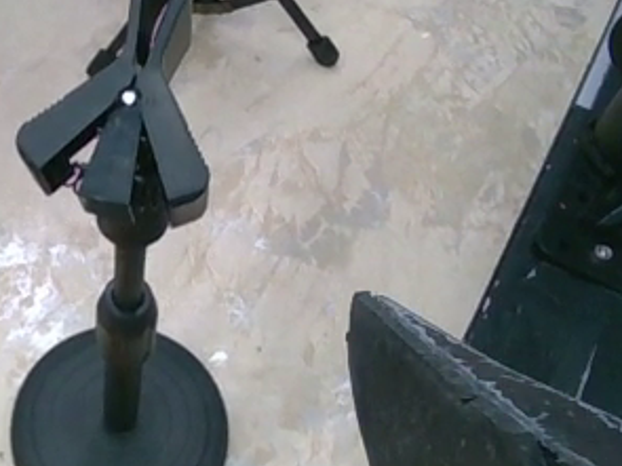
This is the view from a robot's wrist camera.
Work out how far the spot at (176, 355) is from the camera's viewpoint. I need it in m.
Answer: 0.477 m
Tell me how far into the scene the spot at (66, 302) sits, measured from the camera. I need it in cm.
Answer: 49.3 cm
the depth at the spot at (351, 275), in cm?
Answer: 54.1 cm
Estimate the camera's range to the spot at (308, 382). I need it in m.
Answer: 0.501 m
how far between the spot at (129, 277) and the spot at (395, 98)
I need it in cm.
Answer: 34.2 cm
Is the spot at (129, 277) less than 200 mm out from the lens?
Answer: No
